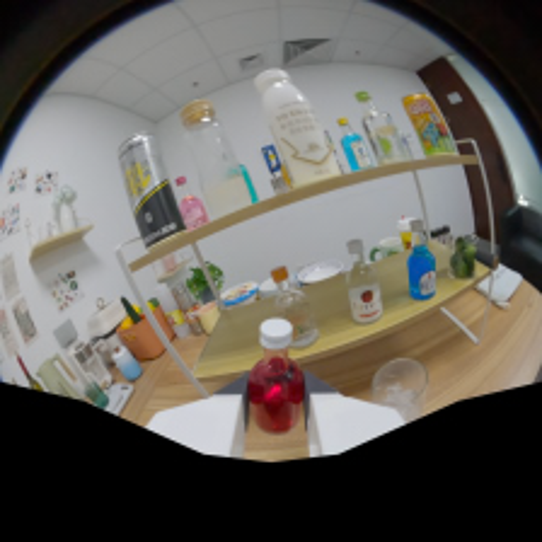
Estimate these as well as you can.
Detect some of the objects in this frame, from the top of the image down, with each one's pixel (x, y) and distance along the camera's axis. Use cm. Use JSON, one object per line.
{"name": "white bottle", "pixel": [296, 129], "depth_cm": 16.3}
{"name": "clear glass liquor bottle", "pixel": [385, 139], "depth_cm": 16.0}
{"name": "blue liquid bottle", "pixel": [356, 153], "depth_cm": 25.5}
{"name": "glass bottle with cork", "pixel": [226, 189], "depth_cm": 19.0}
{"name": "black beverage can", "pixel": [153, 204], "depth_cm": 19.1}
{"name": "pink bottle", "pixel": [192, 209], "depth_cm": 30.4}
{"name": "blue liquid bottle", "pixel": [419, 264], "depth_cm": 20.5}
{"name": "clear glass liquor bottle", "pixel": [361, 279], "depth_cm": 21.3}
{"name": "green potted plant", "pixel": [197, 281], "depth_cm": 141.2}
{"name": "clear glass liquor bottle", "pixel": [291, 303], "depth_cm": 22.2}
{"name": "yellow snack canister", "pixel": [175, 318], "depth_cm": 71.0}
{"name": "orange box", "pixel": [141, 339], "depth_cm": 60.3}
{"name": "two-tier wooden rack", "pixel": [233, 347], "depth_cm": 29.3}
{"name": "clear drinking glass", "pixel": [400, 385], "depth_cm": 19.6}

